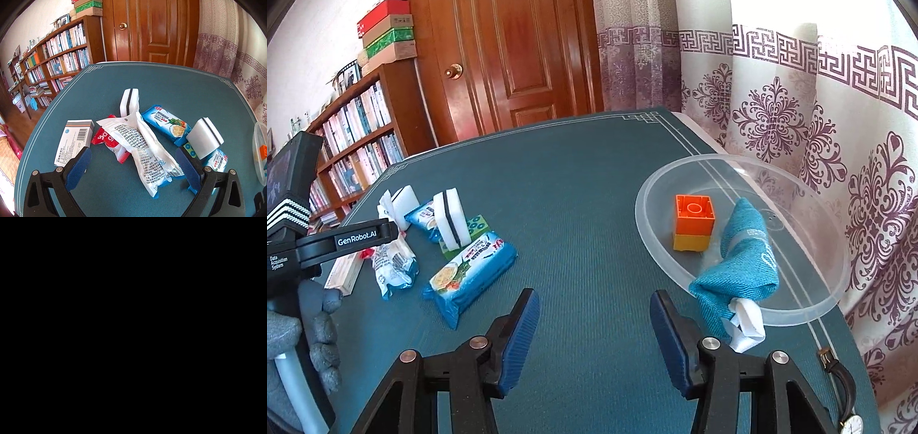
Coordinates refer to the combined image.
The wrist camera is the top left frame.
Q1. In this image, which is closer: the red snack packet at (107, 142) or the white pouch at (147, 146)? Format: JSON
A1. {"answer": "white pouch"}

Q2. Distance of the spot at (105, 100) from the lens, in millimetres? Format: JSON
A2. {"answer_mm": 256}

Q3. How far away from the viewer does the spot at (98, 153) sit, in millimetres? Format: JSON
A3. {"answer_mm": 168}

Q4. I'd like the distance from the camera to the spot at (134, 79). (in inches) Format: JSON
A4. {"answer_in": 12.4}

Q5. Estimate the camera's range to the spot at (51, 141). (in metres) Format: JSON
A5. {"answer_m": 0.179}

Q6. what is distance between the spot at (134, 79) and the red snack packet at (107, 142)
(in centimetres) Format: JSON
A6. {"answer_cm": 23.2}

